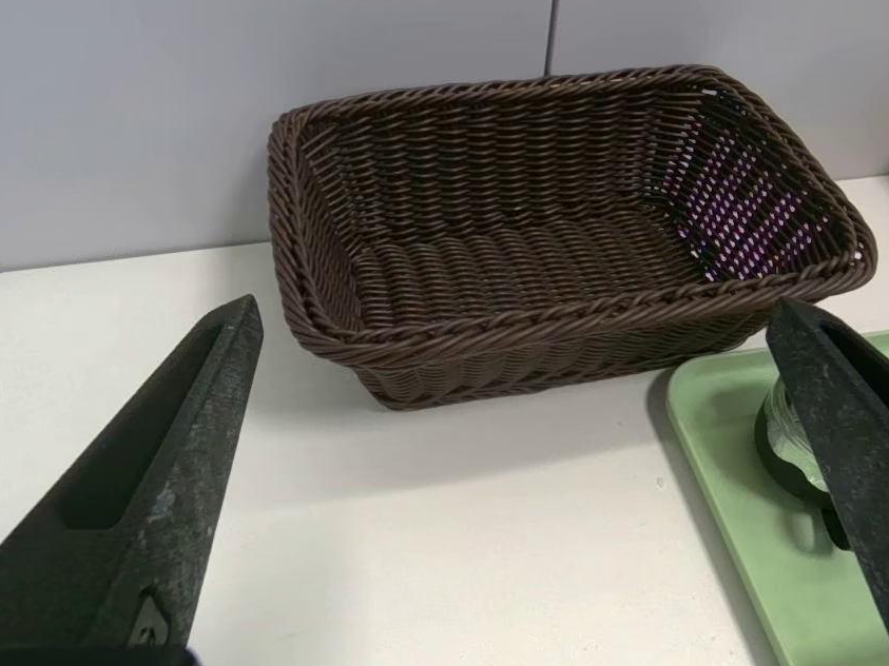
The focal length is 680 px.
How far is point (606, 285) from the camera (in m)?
0.44
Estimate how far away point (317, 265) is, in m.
0.36
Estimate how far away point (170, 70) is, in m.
0.38
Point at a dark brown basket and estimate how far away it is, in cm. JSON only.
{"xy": [546, 232], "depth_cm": 47.6}
